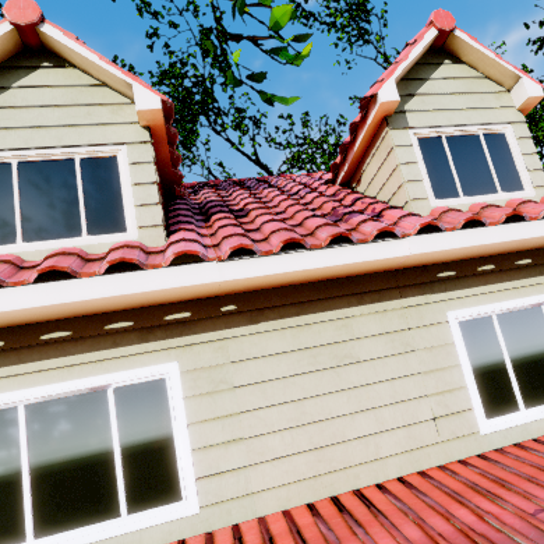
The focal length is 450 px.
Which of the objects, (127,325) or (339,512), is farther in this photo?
(127,325)

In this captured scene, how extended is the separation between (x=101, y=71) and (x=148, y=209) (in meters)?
1.62

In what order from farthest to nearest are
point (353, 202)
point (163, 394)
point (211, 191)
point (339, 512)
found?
point (211, 191)
point (353, 202)
point (163, 394)
point (339, 512)

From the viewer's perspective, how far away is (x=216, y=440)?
4.25 meters

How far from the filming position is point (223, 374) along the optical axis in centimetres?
447

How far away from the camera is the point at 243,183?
9.15m

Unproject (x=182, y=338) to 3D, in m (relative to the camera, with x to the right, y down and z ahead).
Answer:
(-0.87, 0.67, 4.54)

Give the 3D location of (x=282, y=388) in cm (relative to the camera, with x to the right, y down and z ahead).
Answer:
(12, 119, 449)

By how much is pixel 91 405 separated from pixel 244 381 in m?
1.42

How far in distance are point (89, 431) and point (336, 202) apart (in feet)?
12.8

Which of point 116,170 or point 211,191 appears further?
point 211,191

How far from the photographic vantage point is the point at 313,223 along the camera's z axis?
198 inches

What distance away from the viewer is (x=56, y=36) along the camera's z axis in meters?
5.15

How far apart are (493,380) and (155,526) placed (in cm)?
381

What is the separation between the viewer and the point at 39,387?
14.0 ft

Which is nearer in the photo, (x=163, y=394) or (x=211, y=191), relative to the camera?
(x=163, y=394)

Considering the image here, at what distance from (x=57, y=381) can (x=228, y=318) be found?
1634 millimetres

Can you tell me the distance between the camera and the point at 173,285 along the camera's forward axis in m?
4.20

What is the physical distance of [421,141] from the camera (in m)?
5.75

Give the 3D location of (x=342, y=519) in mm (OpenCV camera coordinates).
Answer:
(616, 2148, 3700)

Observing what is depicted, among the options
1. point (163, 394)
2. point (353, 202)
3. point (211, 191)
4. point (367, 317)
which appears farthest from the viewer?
point (211, 191)

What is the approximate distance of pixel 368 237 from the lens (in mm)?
4585

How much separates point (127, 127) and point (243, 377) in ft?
9.91
